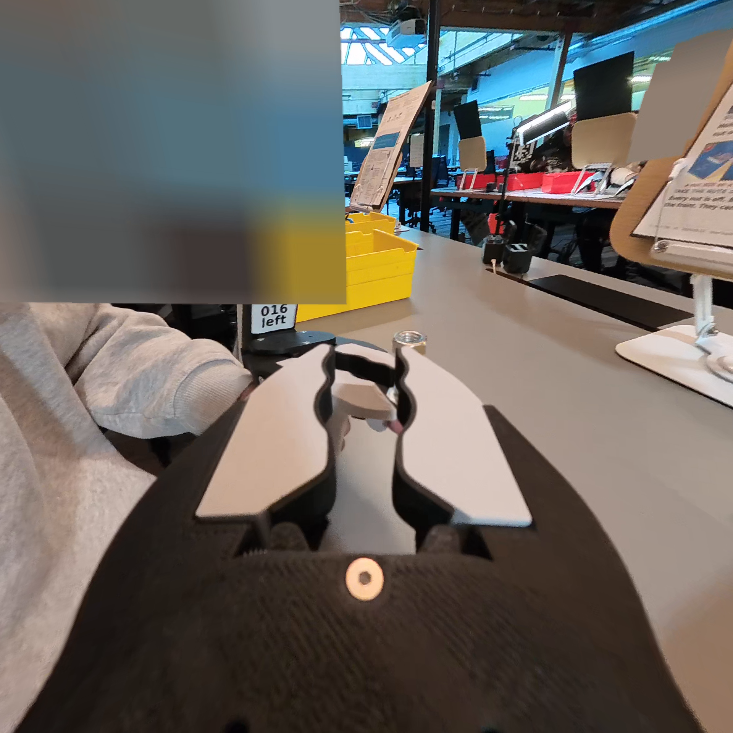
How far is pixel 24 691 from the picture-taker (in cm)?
14.7

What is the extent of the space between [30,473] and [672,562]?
0.418 meters

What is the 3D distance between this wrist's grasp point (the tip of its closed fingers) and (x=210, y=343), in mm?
253

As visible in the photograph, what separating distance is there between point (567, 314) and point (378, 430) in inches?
18.32

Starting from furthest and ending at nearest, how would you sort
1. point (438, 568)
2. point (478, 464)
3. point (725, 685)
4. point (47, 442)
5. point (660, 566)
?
point (47, 442) → point (660, 566) → point (725, 685) → point (478, 464) → point (438, 568)

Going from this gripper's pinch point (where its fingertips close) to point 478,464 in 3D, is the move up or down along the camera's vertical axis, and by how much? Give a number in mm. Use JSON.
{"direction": "down", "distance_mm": 31}

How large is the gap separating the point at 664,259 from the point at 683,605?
32.3 cm

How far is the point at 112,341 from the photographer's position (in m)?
0.309

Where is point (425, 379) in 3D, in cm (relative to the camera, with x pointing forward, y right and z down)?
(10.7, 2.0, 0.4)

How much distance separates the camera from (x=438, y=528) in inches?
2.48

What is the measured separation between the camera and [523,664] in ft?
0.138

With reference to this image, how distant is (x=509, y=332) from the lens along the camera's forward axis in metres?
0.479

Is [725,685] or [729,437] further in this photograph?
[729,437]

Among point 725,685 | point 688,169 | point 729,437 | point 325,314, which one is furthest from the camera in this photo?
point 325,314

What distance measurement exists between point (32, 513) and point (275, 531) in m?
0.229

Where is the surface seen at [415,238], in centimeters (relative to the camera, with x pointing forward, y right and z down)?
(116.3, 18.7, -48.6)

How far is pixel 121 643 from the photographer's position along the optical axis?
0.046 metres

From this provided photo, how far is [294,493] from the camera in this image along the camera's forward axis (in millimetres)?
68

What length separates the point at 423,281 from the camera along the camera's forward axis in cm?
71.8

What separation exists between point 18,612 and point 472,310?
23.33 inches

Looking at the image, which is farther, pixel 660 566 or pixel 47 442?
pixel 47 442

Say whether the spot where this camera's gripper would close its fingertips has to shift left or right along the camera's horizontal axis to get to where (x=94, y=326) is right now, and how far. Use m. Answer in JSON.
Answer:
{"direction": "left", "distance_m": 0.287}

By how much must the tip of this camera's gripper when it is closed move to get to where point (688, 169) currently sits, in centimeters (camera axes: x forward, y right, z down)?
(17.3, 33.4, -19.7)

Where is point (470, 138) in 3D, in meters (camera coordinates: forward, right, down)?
(2.433, 0.820, -1.805)

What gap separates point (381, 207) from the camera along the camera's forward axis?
1195 millimetres

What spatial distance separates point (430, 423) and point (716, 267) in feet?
1.277

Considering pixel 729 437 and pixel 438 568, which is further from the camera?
pixel 729 437
